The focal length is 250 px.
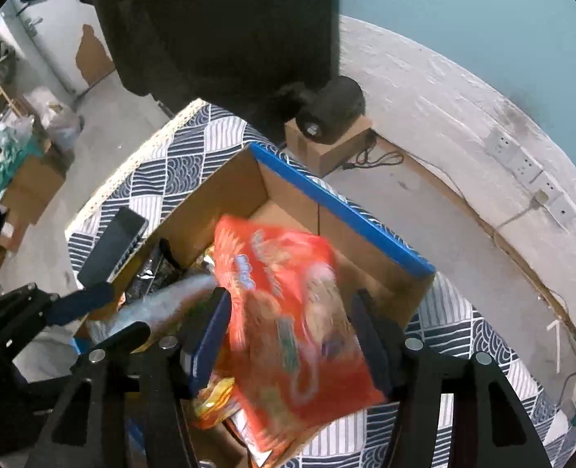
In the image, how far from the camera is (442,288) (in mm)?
263

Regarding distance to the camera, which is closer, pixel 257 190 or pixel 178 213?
pixel 178 213

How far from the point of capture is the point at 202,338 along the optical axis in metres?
0.079

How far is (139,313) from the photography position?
0.568 feet

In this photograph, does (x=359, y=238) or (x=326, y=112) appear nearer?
(x=359, y=238)

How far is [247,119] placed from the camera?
2.064ft

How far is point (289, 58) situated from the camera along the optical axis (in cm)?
54.1

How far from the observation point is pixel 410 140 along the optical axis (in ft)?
2.283

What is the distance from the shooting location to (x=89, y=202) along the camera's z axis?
1.248 ft

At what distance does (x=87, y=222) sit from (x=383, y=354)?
0.505 m

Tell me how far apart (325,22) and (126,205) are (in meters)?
0.648

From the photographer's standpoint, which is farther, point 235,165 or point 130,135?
point 130,135

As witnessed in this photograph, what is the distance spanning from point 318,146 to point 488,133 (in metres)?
0.482

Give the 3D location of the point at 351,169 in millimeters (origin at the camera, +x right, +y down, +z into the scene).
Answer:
(207, -209, 785)

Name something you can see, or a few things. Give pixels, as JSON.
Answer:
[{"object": "blurred orange snack bag", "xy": [292, 327]}]

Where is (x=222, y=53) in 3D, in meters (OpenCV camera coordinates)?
(-0.140, -0.378, 0.422)

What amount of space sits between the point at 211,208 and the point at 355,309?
8.46 inches

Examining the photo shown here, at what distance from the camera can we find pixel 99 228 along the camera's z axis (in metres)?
0.370
